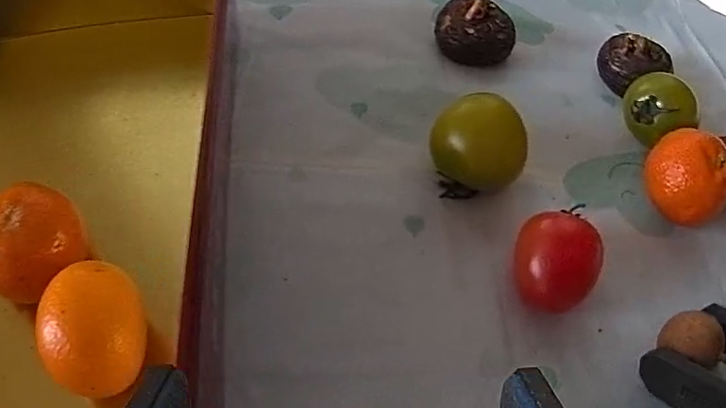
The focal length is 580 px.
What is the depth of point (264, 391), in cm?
17.7
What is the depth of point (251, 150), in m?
0.230
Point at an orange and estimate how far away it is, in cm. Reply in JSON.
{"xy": [27, 232], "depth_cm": 16.9}
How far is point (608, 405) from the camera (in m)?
0.176
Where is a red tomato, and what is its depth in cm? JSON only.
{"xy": [557, 253], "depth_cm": 17.9}
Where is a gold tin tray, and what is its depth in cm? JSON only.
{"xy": [75, 70], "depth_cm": 25.4}
